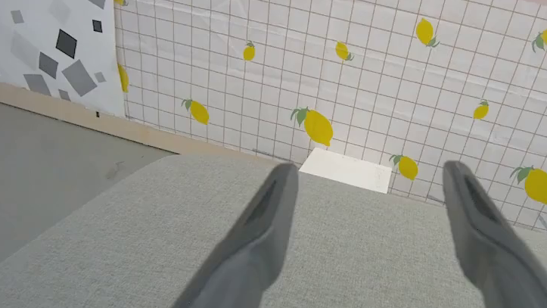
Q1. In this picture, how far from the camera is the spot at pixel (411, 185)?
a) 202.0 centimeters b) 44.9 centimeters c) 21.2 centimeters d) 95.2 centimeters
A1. d)

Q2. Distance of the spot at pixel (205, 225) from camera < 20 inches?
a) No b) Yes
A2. b)

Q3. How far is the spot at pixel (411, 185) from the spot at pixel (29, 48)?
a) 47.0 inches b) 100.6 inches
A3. a)

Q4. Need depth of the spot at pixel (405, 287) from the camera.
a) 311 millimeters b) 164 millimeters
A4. a)

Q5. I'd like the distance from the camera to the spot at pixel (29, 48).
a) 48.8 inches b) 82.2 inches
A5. a)

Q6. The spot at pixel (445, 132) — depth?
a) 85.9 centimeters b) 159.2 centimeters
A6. a)

